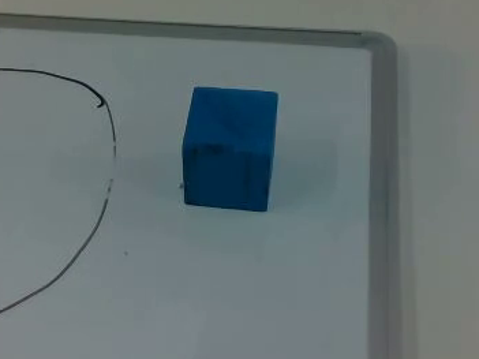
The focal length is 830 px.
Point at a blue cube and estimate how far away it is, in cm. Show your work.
Location: (229, 146)
Edges: (222, 208), (234, 89)
Span in the image = √((234 − 222)² + (208 − 89)²) = 120 px
True span ≈ 6.8 cm
Depth = focal length × true span / span in the image = 830 × 6.8 / 120 = 47.0 cm
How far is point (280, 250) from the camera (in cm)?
45.9
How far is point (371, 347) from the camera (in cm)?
41.7
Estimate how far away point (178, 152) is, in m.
0.51
